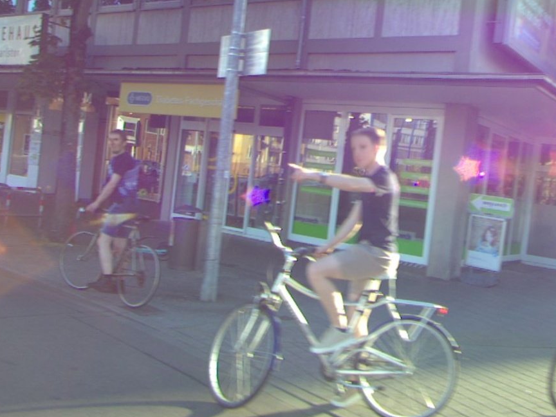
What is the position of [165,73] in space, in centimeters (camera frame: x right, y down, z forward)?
(-224, -261, 1301)

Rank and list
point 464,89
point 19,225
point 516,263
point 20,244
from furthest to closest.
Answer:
point 516,263, point 19,225, point 20,244, point 464,89

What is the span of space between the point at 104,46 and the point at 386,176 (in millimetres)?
14728

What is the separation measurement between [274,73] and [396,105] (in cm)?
237

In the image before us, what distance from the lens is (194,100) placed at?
12835 millimetres

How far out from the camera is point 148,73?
13.3 m

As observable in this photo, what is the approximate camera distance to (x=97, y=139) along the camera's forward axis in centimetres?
1801

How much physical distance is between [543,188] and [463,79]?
195 inches

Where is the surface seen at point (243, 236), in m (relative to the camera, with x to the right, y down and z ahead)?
(-0.72, 0.59, 14.09)

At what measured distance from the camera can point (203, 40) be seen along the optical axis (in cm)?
1505

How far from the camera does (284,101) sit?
44.4ft

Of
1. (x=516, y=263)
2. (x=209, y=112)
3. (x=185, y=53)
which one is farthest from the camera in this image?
(x=185, y=53)

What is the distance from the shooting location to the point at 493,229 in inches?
426

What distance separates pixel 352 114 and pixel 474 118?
97.6 inches

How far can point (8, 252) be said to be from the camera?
10.1m

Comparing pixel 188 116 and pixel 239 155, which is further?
pixel 239 155

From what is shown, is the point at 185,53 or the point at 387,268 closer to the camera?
the point at 387,268

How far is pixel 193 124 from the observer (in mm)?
15173

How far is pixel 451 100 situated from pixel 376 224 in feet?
22.0

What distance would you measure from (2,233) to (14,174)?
9.05 metres

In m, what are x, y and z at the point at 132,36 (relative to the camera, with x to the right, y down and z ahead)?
(-3.67, -4.25, 16.62)

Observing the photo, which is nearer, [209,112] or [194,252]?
[194,252]

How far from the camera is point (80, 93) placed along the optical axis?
10.5m
